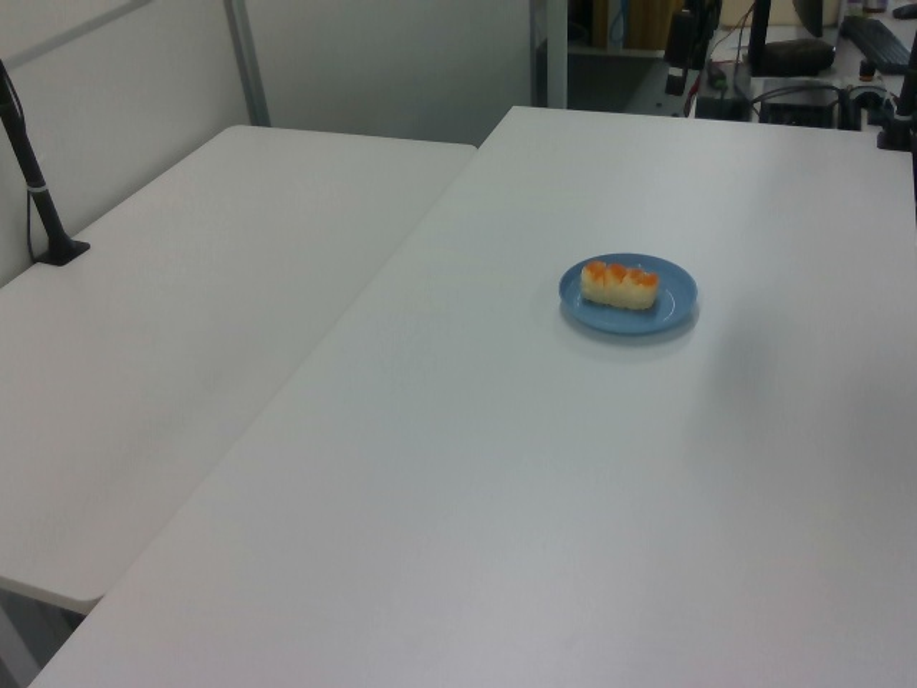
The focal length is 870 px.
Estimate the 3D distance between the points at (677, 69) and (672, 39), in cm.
4.2
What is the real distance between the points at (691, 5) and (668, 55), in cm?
6.1
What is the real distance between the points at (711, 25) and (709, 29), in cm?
1.0
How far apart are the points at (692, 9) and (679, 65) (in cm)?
6.4
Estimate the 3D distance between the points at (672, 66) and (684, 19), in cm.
6.1
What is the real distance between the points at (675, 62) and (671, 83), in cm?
3.8
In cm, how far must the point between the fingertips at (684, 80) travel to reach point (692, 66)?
4.4
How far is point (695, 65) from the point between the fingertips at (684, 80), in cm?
4.4
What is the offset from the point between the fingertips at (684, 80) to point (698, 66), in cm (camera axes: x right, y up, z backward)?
2.5, 2.6, -2.6
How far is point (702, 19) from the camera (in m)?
1.021
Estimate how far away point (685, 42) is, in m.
0.997
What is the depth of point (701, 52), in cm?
110.9
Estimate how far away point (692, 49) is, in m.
1.025
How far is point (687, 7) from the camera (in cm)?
100.9
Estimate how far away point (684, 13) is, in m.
0.986
